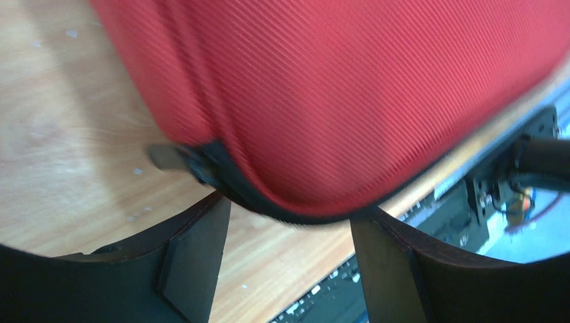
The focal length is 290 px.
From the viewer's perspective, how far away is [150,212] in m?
0.16

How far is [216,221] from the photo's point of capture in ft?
0.41

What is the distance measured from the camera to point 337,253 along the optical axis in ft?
0.77

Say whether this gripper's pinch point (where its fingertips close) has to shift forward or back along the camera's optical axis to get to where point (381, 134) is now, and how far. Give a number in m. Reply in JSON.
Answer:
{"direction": "back", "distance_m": 0.045}

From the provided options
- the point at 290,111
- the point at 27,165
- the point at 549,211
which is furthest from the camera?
the point at 549,211

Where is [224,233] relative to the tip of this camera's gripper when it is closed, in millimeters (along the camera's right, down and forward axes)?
(-31, 15, -10)

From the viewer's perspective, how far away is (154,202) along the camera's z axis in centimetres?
16.0

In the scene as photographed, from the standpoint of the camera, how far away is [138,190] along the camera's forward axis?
0.510 feet

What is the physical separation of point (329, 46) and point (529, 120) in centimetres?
40.0

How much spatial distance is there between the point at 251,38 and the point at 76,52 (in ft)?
0.34

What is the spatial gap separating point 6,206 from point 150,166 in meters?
0.06

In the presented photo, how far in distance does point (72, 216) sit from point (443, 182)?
0.30m

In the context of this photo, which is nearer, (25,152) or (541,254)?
(25,152)

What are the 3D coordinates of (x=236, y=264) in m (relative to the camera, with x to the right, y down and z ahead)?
(-0.035, 0.066, 0.191)

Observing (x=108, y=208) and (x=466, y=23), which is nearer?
(x=466, y=23)

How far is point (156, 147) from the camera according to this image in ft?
0.51

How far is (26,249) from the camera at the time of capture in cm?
13.5

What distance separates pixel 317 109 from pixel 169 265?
6.3 centimetres

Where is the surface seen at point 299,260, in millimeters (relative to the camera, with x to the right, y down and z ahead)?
(7, 71, 215)

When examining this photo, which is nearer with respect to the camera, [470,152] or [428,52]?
[428,52]

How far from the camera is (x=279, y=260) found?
207 mm

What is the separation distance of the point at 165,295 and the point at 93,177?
9.9cm

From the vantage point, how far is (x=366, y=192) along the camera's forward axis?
10.8 centimetres

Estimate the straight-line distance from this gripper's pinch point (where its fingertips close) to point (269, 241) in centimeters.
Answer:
6.4

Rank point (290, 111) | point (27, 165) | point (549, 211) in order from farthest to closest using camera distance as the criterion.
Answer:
point (549, 211)
point (27, 165)
point (290, 111)

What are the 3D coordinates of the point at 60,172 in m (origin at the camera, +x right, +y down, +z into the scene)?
(-0.110, 0.004, 0.137)

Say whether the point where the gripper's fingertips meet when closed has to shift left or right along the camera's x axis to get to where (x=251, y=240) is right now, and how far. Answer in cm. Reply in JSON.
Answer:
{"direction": "left", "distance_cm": 2.5}
